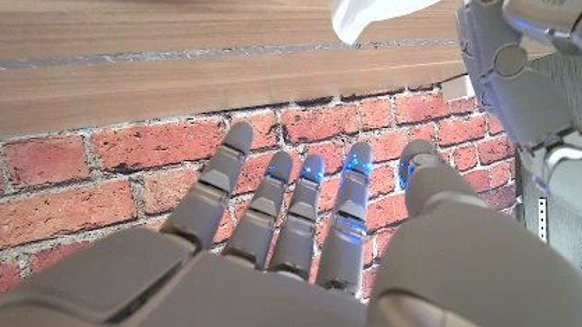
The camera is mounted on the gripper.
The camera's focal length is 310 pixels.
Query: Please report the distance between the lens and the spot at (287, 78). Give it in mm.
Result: Around 424mm
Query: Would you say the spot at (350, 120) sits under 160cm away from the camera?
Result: Yes
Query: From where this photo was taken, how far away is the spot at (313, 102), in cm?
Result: Around 62.2cm
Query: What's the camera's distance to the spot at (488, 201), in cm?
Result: Around 83.0cm
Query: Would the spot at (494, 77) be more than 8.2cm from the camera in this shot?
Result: Yes
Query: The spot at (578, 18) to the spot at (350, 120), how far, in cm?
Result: Around 54.2cm
